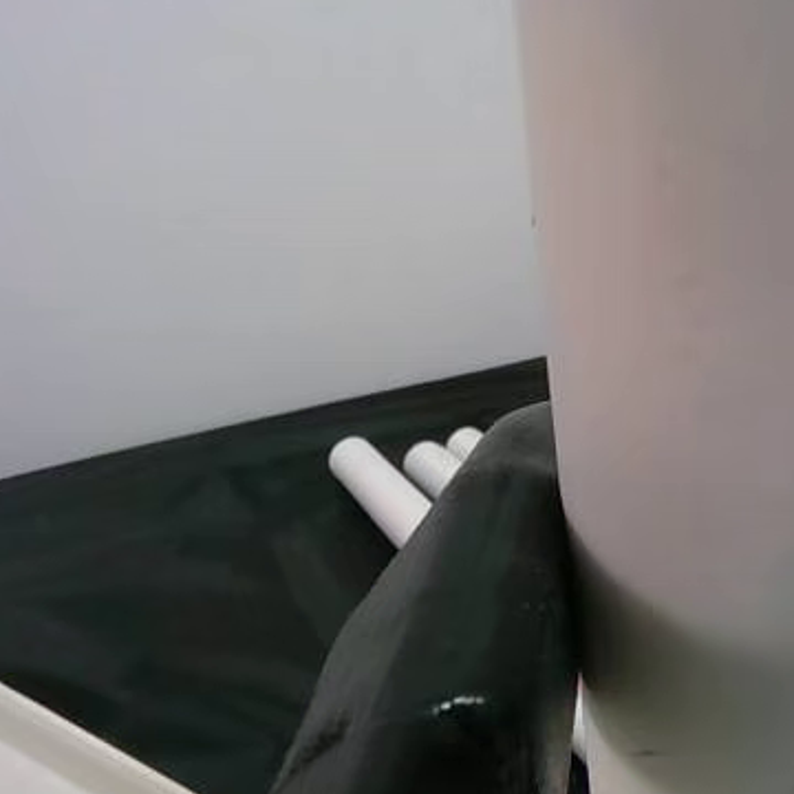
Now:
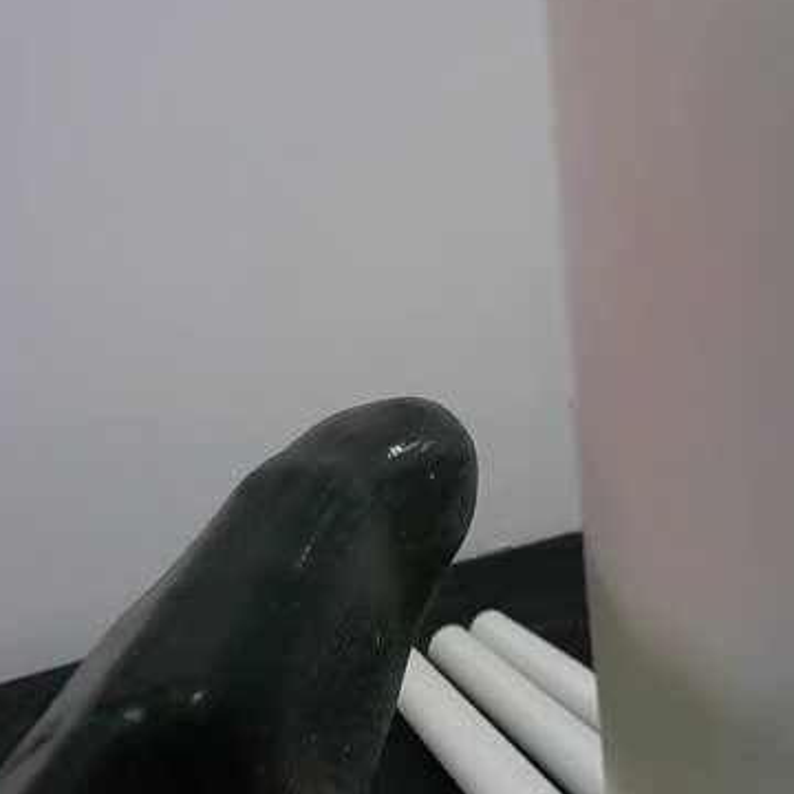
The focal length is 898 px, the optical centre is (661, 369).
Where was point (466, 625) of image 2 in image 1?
[442, 441]
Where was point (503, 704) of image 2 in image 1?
hidden
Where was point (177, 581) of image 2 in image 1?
on the gripper
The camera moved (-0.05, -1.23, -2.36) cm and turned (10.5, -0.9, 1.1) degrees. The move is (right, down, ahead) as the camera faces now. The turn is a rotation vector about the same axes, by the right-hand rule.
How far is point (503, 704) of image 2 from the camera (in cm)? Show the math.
Match in image 1: hidden, so can't triangulate
Depth by eye: about 47.2 cm
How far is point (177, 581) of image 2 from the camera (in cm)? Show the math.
Match in image 1: it moves with the camera, so can't triangulate
Depth by eye: about 6.1 cm
